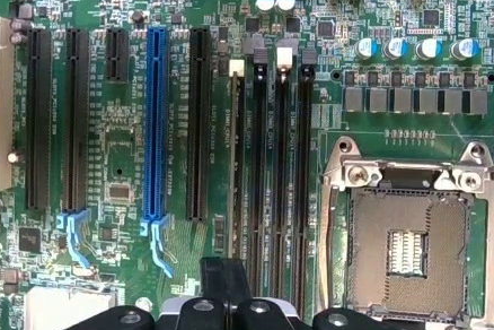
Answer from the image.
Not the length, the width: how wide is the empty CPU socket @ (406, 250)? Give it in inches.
The empty CPU socket @ (406, 250) has a width of 1.9 in.
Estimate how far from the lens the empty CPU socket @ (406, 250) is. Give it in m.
The camera sees the empty CPU socket @ (406, 250) at a depth of 0.200 m.
